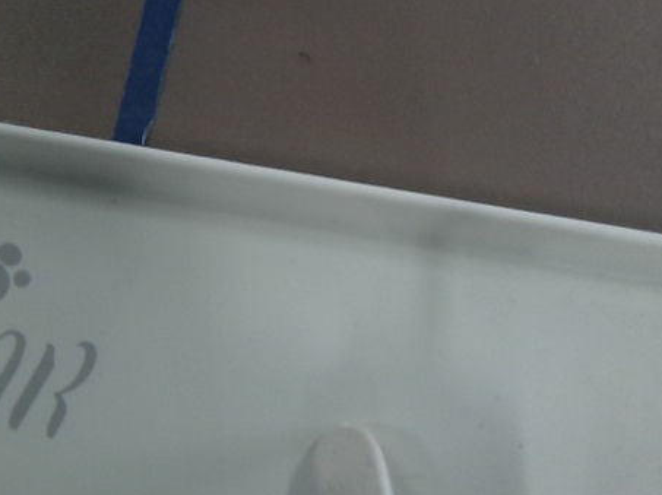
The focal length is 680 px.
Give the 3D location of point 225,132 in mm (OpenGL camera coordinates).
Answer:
(-28, 30, -178)

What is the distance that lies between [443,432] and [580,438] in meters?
0.03

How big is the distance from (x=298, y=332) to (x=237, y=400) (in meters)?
0.02

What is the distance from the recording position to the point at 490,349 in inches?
6.70

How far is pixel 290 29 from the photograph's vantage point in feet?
0.60

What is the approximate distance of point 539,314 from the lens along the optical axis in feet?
0.56

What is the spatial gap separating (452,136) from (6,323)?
0.12 m

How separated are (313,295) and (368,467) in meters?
0.04

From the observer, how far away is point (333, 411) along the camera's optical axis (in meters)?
0.17

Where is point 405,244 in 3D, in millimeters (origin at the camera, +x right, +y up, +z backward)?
(19, 1, -173)

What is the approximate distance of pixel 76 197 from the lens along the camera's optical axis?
0.17 meters

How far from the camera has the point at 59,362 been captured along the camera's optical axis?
0.17 metres

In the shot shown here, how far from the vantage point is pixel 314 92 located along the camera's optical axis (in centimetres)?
18.0

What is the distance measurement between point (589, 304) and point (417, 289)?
4.4 cm

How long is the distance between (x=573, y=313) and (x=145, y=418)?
0.359 ft

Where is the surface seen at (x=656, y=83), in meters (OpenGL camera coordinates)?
(0.087, 0.044, -0.181)

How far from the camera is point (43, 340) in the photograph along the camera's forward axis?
0.17 metres

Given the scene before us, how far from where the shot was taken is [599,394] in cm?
16.9
